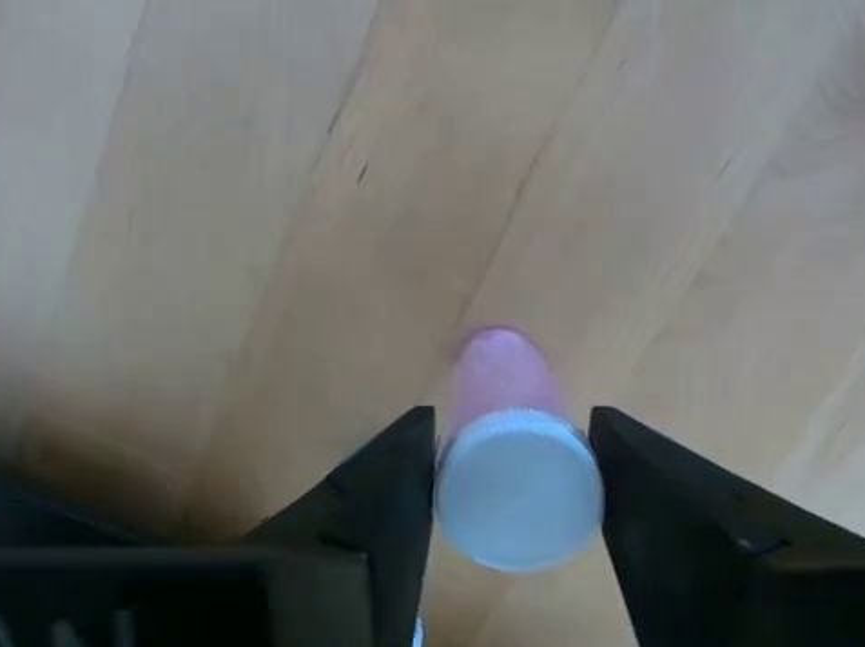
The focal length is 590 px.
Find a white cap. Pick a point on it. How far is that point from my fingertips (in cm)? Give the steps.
Where the fingertips would meet: at (502, 434), depth ≈ 11.0 cm
White cap: at (517, 482), depth ≈ 9.0 cm
Ahead = object depth - fingertip depth = 9.0 - 11.0 = -2.0 cm
Right of the fingertips ≈ 0.1 cm
Down from the fingertips ≈ 0.4 cm
Straight-line distance = √(ahead² + right² + down²) = √((-2.0)² + 0.1² + 0.4²) = 2.0 cm
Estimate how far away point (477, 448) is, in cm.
8.9
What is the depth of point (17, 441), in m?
0.158
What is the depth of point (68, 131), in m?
0.134
